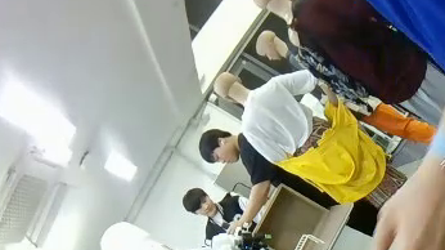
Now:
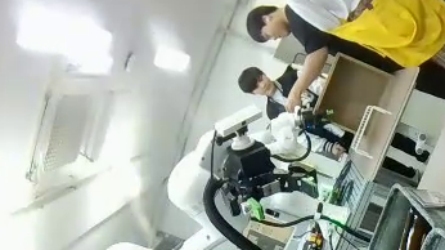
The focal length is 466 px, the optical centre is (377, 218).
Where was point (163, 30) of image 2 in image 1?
[116, 140]
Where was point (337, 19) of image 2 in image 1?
[284, 153]
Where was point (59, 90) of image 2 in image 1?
[21, 169]
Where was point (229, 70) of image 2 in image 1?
[170, 189]
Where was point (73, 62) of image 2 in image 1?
[38, 146]
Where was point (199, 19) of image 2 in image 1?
[153, 134]
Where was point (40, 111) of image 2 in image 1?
[1, 184]
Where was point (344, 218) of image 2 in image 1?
out of view
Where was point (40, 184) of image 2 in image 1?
out of view
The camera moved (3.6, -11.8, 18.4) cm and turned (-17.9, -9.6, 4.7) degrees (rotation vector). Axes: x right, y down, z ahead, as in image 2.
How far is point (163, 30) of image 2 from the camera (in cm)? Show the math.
Same point in image 1: (116, 140)
Lens distortion: too large to triangulate
Estimated depth ≈ 341.1 cm
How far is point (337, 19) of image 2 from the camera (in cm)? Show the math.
Same point in image 1: (284, 153)
Lens distortion: too large to triangulate
Estimated depth ≈ 212.3 cm
